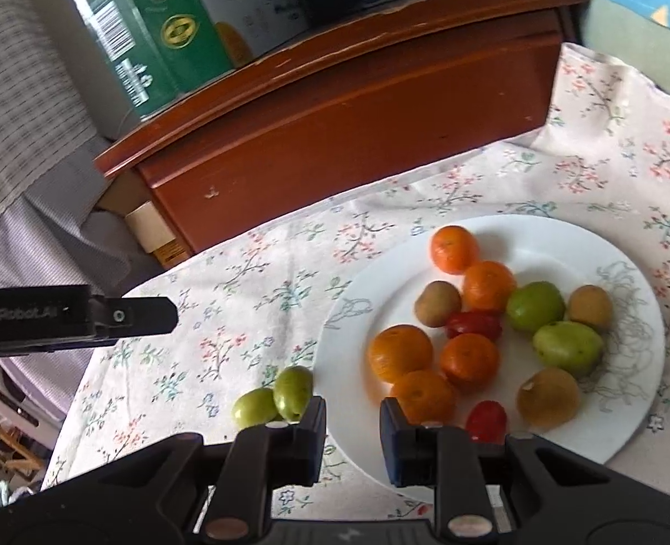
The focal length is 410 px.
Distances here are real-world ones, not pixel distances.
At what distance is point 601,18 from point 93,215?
672 millimetres

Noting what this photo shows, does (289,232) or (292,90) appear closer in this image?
(292,90)

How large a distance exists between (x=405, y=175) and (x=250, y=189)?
150 mm

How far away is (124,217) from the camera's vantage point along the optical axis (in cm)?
57.7

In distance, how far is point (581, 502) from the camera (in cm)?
5.3

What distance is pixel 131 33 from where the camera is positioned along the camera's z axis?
0.952 ft

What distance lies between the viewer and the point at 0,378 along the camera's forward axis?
62.9cm

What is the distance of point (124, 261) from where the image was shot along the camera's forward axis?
1.923ft

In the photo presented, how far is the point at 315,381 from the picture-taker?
0.235m

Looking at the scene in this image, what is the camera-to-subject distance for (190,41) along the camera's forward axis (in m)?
0.297

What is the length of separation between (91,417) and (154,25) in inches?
14.15

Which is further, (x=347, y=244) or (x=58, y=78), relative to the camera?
(x=58, y=78)

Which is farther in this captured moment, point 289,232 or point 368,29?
point 289,232

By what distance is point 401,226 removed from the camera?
334 mm

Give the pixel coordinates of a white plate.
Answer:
(625, 264)

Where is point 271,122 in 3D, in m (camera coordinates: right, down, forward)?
(-0.058, -0.137, 0.355)

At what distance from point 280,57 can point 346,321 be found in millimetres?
218

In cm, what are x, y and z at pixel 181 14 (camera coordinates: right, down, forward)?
(-12.9, -21.9, 28.2)
